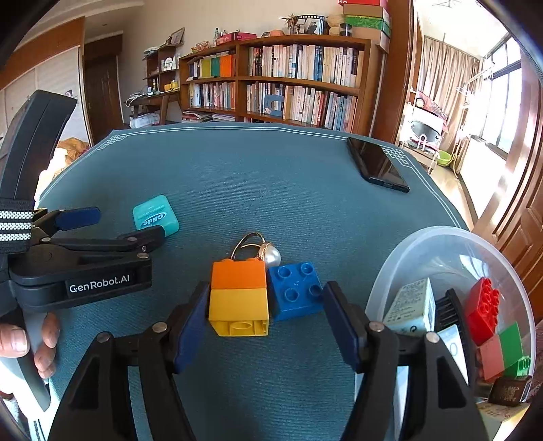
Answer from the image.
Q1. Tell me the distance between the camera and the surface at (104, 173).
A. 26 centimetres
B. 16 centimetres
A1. A. 26 centimetres

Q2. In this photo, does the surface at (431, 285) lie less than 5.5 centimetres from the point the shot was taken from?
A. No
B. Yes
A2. A. No

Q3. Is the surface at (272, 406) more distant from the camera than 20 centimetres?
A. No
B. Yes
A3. A. No

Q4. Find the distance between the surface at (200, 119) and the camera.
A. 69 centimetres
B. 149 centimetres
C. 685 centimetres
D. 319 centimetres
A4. B. 149 centimetres

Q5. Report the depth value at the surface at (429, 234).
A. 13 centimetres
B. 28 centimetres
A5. A. 13 centimetres

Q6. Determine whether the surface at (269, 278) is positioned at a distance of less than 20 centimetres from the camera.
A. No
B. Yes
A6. B. Yes

